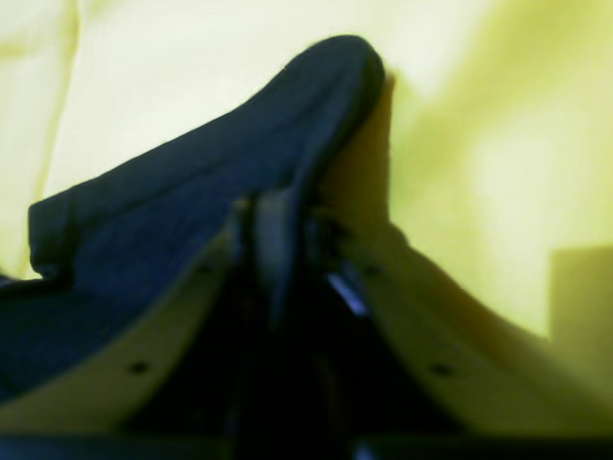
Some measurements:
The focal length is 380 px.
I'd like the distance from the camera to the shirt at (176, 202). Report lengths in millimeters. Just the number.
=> 134
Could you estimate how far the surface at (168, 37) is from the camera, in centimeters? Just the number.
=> 15.8
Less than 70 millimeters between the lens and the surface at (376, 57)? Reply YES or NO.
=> NO
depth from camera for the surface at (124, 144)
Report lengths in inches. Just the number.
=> 6.4
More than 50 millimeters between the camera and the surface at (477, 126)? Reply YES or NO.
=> YES
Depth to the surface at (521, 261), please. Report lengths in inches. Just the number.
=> 4.0
